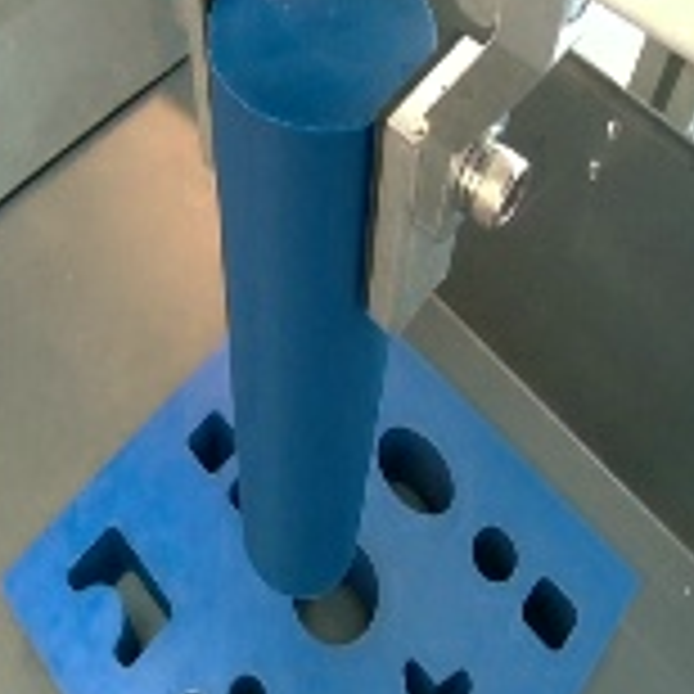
The rod at 295,362 lies at roughly one hundred fifty-one millimetres from the camera.
Looking through the camera, pixel 331,597 is about three hundred eighty-nine millimetres away.
In camera coordinates, the block at 601,579 has a depth of three hundred sixty-five millimetres.
The camera is separated from pixel 227,525 by three hundred sixty millimetres.
Seen from the camera, pixel 556,173 lies at a depth of three hundred ninety-eight millimetres.
The vector from the rod at 295,362 to the block at 601,579 has a length of two hundred sixty-nine millimetres.
Weighing pixel 488,601 against pixel 51,155 for camera distance, the nearer is pixel 488,601.
